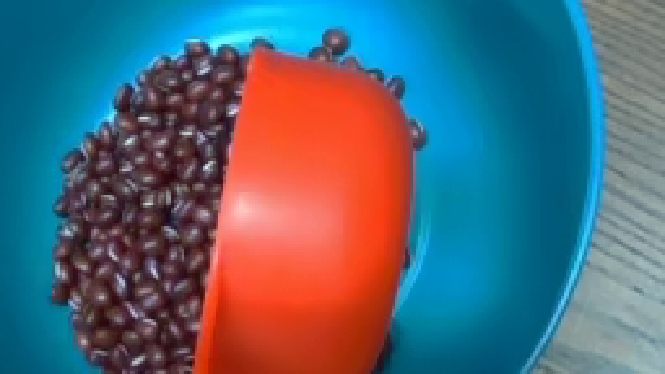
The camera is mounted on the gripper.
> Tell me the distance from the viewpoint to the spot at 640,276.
25.4 cm
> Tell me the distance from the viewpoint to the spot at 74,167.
24.8 cm
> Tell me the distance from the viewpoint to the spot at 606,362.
24.9 cm
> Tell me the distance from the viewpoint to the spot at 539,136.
19.6 cm
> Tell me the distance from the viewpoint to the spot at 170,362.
22.4 cm
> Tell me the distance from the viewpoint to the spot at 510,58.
20.3 cm
